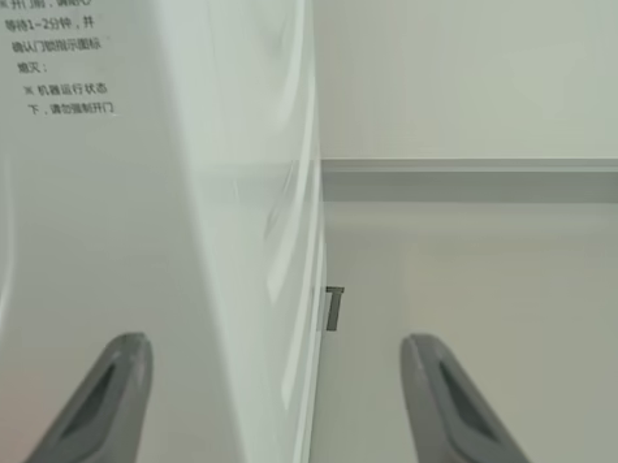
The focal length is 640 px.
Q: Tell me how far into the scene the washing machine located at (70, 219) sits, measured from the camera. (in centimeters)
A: Estimated at 23.3 centimeters.
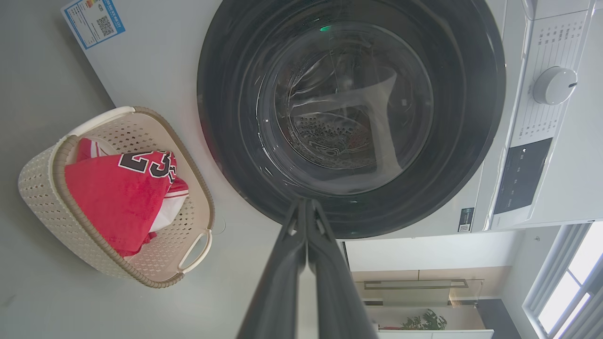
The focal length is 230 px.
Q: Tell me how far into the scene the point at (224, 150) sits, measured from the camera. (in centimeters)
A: Estimated at 40.4 centimeters.
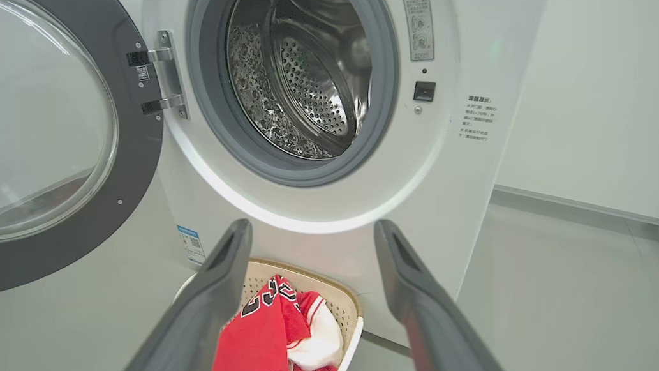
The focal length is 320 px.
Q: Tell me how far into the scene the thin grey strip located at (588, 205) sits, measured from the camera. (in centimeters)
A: Estimated at 91.4 centimeters.
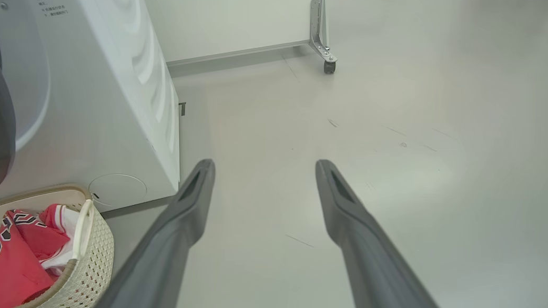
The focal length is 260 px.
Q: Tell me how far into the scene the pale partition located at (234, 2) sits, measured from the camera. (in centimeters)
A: Estimated at 90.1 centimeters.
